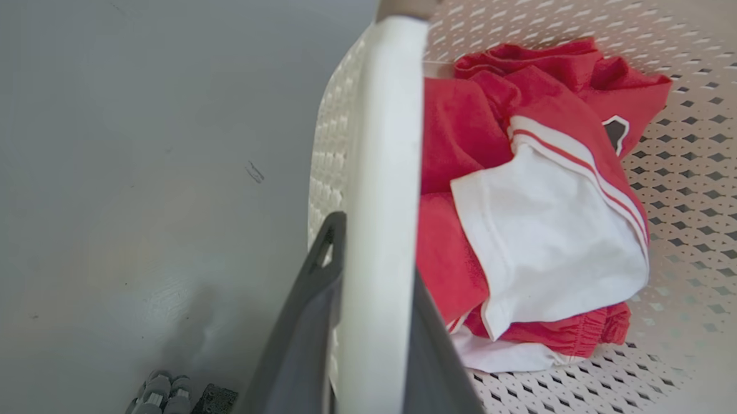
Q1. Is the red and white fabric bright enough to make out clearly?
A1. Yes, the fabric is well lit and its colours show clearly.

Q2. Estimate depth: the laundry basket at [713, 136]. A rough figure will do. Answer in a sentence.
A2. The camera depth at the laundry basket at [713, 136] is 8 inches.

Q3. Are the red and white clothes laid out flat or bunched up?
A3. Bunched up in a pile

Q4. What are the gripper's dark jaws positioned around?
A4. The rim of the white basket

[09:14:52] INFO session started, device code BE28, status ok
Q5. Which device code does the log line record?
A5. BE28

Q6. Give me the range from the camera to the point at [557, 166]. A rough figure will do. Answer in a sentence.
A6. Measured from the camera, the point at [557, 166] is 6 inches away.

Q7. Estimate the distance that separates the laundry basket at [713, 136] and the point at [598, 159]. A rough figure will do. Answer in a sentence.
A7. Measured in 3D, the distance from the laundry basket at [713, 136] to the point at [598, 159] is 4 inches.

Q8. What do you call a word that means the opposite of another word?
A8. An antonym

